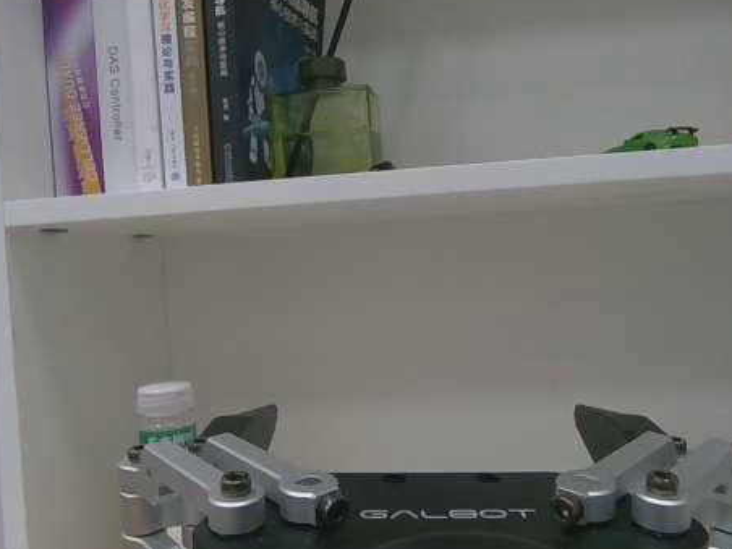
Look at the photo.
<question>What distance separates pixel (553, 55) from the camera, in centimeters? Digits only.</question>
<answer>62.6</answer>
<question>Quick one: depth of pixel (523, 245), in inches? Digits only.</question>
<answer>25.0</answer>
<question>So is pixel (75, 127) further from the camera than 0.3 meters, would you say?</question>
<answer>Yes.</answer>
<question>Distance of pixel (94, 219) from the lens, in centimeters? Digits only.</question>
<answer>45.5</answer>
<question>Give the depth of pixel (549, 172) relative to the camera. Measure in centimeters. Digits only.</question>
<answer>40.0</answer>
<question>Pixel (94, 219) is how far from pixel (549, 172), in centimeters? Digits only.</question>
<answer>31.4</answer>
